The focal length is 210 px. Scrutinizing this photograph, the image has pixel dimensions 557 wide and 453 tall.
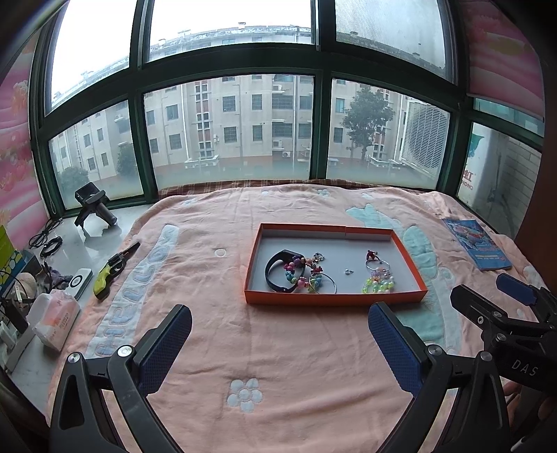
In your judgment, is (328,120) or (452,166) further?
(452,166)

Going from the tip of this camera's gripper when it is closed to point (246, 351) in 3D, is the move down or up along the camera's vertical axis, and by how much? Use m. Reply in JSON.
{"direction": "down", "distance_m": 0.106}

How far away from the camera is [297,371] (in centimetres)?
22.9

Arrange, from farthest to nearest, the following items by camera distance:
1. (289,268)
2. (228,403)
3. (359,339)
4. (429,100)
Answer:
(429,100), (289,268), (359,339), (228,403)

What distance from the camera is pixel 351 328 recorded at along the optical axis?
0.915 feet

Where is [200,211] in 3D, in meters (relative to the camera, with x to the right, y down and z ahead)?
(-0.217, -0.085, 0.561)

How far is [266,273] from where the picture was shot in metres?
0.355

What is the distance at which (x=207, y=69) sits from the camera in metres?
0.447

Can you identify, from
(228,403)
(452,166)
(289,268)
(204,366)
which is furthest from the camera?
(452,166)

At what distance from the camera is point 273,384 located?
215 millimetres

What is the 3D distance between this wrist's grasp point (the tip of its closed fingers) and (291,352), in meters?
0.162

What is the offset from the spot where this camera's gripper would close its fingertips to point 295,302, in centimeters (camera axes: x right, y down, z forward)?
(2.3, 5.4, 17.8)

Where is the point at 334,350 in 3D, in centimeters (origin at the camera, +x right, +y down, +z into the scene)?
(7.2, 14.2, 25.2)

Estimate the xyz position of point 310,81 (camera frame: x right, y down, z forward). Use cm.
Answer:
(9.8, -50.3, 52.4)

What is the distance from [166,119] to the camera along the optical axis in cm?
55.2

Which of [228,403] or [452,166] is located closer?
[228,403]

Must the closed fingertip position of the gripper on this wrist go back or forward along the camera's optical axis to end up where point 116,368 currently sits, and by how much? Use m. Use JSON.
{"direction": "back", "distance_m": 0.081}

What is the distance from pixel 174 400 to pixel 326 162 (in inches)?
28.91

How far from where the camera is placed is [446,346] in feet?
0.743

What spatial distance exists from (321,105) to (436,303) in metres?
0.611

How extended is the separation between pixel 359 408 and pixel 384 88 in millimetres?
839

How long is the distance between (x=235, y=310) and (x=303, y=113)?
605mm

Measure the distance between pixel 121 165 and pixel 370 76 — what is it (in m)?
0.925

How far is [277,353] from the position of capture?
25.1 cm

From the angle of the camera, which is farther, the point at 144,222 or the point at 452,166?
the point at 452,166

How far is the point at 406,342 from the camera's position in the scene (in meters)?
0.067

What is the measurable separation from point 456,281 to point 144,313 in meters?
0.602
